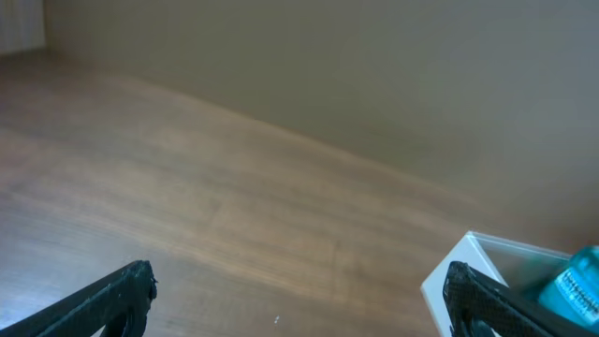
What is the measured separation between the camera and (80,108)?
0.470 metres

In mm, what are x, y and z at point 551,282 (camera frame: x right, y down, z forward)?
(320, 144, 383)

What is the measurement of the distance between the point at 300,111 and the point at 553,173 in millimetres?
547

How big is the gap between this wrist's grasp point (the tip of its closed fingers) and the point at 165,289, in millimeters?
241

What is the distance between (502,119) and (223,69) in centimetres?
55.1

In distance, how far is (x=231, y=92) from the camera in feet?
2.028

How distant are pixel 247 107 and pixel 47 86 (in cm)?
33.4

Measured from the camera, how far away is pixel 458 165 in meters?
0.648

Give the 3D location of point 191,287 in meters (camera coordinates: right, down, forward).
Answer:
(-0.106, 0.115, 0.293)

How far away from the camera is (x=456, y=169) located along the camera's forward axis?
2.147 feet

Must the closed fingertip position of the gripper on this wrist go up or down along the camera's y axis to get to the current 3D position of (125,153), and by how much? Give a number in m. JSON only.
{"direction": "up", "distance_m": 0.056}

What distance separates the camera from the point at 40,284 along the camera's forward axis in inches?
9.93

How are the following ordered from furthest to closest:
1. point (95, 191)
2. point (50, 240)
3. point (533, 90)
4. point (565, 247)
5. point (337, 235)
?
point (565, 247)
point (533, 90)
point (337, 235)
point (95, 191)
point (50, 240)

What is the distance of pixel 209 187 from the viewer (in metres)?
0.419

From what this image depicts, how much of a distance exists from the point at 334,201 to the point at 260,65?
0.297m

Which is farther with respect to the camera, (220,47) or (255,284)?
(220,47)

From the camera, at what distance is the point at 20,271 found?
255 mm

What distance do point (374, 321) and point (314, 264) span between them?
0.300ft

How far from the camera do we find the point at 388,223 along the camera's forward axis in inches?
19.44

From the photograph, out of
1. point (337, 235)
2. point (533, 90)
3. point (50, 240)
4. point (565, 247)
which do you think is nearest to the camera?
point (50, 240)

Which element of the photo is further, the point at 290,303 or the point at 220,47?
the point at 220,47

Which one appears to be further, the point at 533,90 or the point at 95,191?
the point at 533,90

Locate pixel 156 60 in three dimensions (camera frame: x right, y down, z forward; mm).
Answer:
(-285, -216, 598)

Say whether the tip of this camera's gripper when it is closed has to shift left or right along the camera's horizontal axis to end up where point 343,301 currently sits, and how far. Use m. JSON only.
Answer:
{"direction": "right", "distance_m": 0.049}

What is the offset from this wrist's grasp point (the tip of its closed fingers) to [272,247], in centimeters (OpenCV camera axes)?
(-3.3, 6.2, 27.4)

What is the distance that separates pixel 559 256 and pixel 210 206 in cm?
44.3

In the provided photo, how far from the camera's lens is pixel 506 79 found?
542mm
